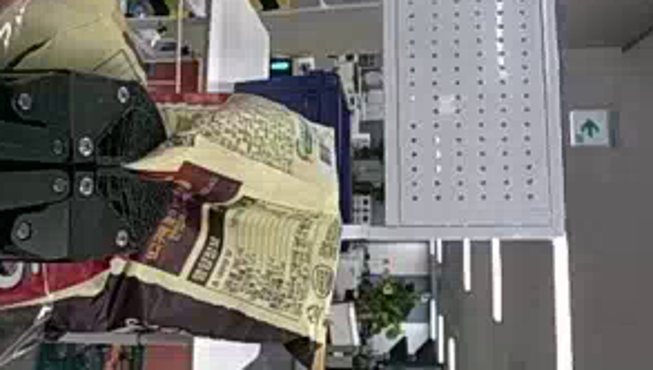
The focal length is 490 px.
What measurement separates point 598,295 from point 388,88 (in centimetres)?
322.9

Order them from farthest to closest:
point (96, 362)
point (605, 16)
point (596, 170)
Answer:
point (596, 170) → point (605, 16) → point (96, 362)

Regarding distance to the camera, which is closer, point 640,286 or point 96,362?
point 96,362

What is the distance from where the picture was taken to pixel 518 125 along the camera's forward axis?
525 mm

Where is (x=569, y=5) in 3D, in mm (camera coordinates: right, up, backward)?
(1185, 875, -2292)

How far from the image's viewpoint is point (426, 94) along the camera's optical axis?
536 mm

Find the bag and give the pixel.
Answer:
(244,221)

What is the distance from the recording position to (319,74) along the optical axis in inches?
55.19

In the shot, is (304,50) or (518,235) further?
(304,50)

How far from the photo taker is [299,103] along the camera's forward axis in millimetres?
1410

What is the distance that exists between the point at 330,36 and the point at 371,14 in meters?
0.361

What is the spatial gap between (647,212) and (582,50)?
43.49 inches

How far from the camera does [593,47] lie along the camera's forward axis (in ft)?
9.429

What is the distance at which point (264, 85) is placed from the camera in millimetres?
1443

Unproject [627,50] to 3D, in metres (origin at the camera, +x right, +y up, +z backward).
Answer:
(1.788, 0.801, -2.796)

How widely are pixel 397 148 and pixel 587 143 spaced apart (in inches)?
115.15

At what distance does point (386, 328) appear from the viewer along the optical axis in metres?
8.608

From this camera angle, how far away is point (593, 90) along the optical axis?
3.005 metres
